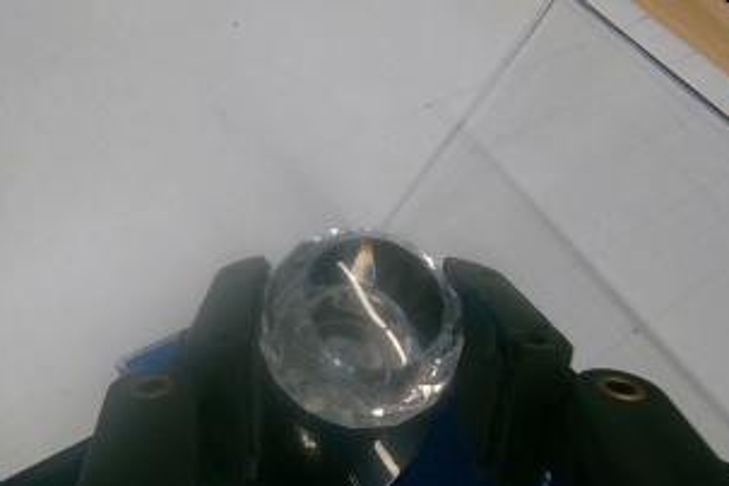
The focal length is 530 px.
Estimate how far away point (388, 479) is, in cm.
11.3
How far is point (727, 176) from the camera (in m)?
0.223
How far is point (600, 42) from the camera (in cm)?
26.0
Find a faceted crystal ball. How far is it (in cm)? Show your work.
Location: (350, 318)
Edges: (360, 232), (360, 427)
Size in pixels = 427 − 232 = 195 px
True size ≈ 3.5 cm
Distance from the camera = focal length × true size ÷ size in pixels = 530 × 3.5 ÷ 195 = 9.5 cm
